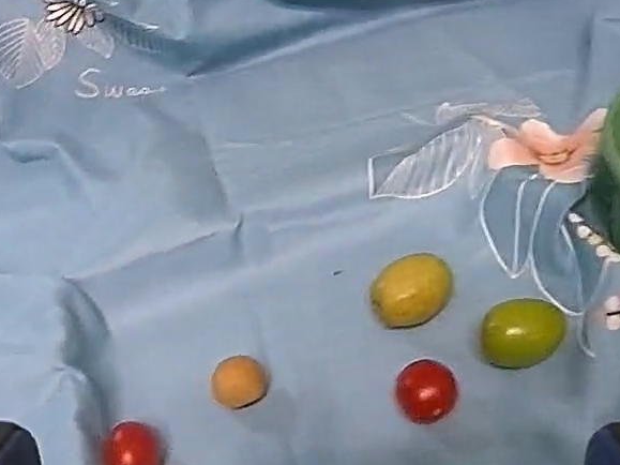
range to the small round fruit seen at x=416, y=283: 32.9 cm.
the small round fruit seen at x=416, y=283 width: 4.4 cm.
the red fruit seen at x=131, y=452 camera depth: 28.3 cm.
